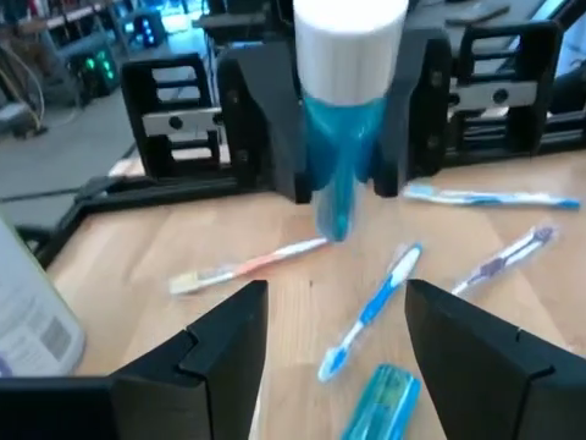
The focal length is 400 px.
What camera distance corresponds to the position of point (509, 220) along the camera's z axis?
16.67 inches

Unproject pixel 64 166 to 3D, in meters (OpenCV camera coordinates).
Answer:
(-1.711, -0.396, 2.965)

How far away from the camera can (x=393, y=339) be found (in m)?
0.33

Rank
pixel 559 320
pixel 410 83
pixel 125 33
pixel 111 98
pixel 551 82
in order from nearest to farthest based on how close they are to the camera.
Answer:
1. pixel 410 83
2. pixel 551 82
3. pixel 559 320
4. pixel 111 98
5. pixel 125 33

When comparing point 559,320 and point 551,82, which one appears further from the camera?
point 559,320

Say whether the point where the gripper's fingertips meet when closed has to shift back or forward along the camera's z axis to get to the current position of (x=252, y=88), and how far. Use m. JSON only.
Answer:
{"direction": "forward", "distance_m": 0.036}

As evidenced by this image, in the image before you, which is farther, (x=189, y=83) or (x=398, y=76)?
(x=189, y=83)

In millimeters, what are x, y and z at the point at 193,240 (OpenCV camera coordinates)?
(-123, 25, 492)

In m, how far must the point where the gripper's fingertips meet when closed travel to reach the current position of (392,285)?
0.27

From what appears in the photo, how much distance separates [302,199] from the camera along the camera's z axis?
10.6 centimetres

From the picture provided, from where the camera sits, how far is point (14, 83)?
12.155 feet

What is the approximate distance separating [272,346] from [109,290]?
0.702 ft

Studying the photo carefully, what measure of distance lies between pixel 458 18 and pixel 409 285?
1.01 metres

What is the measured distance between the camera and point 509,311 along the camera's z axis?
33.1 cm

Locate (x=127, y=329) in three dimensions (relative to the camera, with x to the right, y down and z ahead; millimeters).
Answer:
(-163, 107, 388)

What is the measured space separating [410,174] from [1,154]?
419.2 cm

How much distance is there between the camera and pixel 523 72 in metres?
0.17

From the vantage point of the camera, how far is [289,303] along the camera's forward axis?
0.38 metres

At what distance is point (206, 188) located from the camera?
56.2cm

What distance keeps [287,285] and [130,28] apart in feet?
17.25

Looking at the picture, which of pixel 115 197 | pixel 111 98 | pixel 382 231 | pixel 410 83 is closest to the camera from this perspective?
pixel 410 83

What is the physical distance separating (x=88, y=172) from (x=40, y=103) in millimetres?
1634

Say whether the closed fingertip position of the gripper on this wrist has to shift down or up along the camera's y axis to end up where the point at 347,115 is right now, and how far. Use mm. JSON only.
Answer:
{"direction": "up", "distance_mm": 44}

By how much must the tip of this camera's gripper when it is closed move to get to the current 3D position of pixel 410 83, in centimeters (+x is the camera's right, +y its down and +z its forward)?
(2.8, -6.7, 2.5)

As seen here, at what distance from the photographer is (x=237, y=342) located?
0.240ft

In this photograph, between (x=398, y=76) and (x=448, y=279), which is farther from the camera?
(x=448, y=279)

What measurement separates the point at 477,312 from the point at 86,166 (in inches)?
127.54
